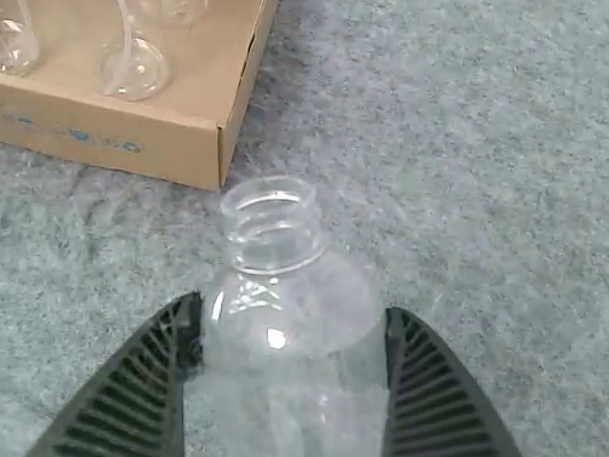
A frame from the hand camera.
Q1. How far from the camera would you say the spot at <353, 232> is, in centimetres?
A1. approx. 26.4 centimetres

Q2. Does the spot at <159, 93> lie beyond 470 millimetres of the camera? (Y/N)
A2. N

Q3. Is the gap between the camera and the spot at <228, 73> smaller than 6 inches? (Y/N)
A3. N

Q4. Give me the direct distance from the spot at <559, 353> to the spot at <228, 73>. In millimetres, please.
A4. approx. 216 millimetres

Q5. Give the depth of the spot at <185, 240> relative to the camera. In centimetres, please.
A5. approx. 25.1 centimetres

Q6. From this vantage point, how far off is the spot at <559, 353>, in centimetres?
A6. approx. 24.9 centimetres

